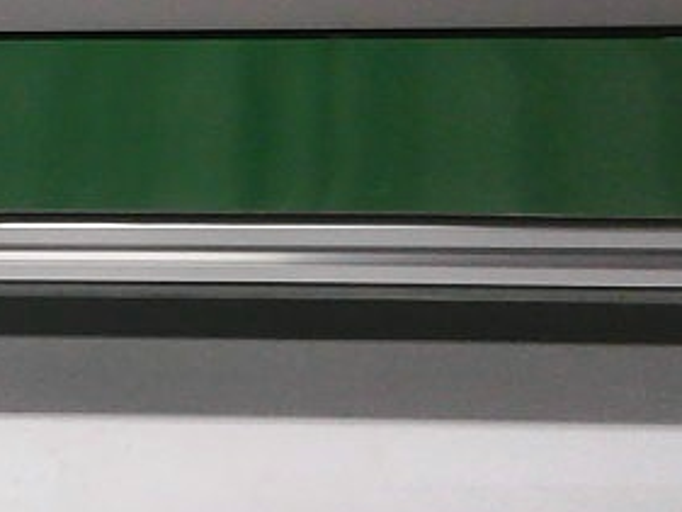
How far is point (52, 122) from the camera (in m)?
0.420
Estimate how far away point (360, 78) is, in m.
0.453
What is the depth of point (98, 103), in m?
0.435
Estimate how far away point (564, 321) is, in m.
0.422
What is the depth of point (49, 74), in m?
0.461
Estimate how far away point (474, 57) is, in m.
0.463
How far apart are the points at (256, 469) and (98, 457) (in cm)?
4.8
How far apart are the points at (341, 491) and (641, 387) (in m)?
0.112
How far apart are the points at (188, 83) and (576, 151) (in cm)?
14.2
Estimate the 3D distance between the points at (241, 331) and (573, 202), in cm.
12.5
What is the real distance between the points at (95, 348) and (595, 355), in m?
0.170
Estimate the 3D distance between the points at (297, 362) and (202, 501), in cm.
7.3
